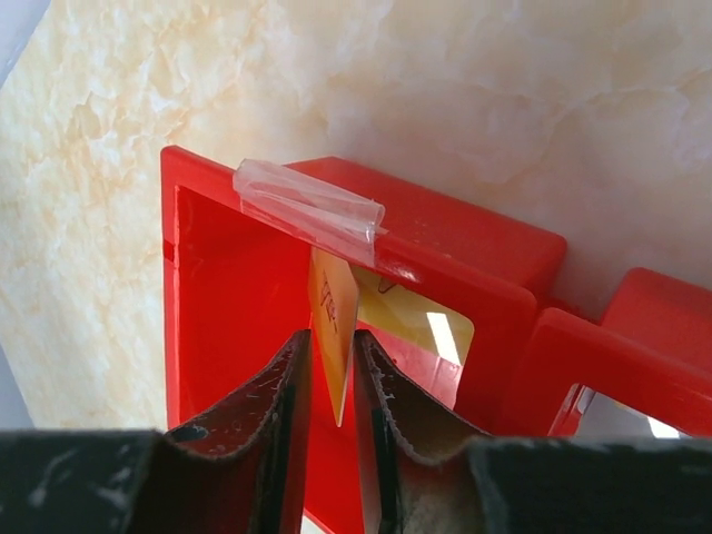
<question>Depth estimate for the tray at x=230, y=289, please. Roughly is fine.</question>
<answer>19 centimetres</answer>
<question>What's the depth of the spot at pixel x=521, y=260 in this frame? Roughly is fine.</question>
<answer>13 centimetres</answer>
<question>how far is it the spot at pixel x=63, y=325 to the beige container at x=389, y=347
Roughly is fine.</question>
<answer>no beige container in view</answer>
